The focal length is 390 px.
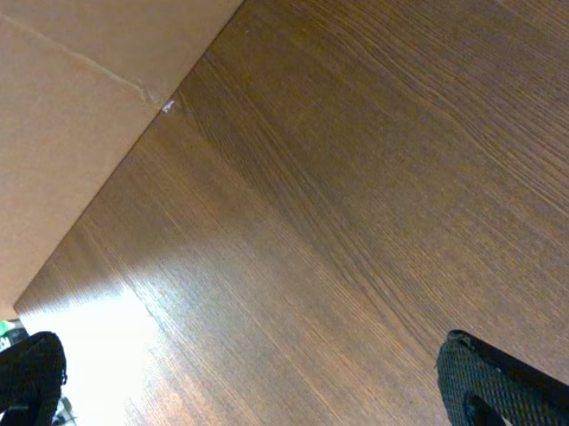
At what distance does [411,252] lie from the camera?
368 mm

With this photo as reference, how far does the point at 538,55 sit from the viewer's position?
1.131 ft

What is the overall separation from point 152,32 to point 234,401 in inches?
15.76

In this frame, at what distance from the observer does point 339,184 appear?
0.393 metres

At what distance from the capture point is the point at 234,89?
0.439 meters

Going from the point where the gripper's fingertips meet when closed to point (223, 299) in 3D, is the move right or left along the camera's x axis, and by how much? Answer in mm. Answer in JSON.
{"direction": "left", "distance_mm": 61}

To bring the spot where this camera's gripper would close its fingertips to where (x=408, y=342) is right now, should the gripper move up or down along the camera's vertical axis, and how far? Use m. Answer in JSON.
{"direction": "down", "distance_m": 0.086}

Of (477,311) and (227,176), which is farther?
(227,176)

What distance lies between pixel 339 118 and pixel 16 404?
368 millimetres

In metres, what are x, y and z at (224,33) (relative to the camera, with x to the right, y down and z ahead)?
(-0.071, -0.211, 0.447)

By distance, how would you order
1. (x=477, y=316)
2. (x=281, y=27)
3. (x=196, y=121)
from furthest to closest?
(x=196, y=121), (x=281, y=27), (x=477, y=316)

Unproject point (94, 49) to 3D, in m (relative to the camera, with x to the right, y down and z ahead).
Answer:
(-0.178, -0.154, 0.346)

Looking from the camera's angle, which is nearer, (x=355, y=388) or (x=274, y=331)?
(x=355, y=388)

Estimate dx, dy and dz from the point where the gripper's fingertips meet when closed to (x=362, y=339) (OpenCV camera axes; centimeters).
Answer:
(8.2, 8.8, 28.2)

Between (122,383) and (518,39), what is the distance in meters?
0.561

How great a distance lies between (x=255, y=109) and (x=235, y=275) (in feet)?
0.610

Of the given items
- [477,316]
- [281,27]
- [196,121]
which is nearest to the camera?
[477,316]

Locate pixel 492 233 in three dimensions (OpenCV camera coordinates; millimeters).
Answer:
(180, 18, 347)

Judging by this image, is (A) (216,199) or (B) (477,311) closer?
(B) (477,311)

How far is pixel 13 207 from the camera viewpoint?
16.05 inches

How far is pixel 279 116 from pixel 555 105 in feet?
0.812

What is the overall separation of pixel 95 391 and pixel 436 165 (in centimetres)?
48.9

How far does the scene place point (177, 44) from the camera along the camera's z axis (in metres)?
0.416

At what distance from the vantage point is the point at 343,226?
390 millimetres

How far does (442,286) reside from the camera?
1.173 ft

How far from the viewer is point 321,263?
0.394 metres

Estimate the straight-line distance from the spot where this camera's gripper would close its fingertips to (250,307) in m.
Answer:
0.330
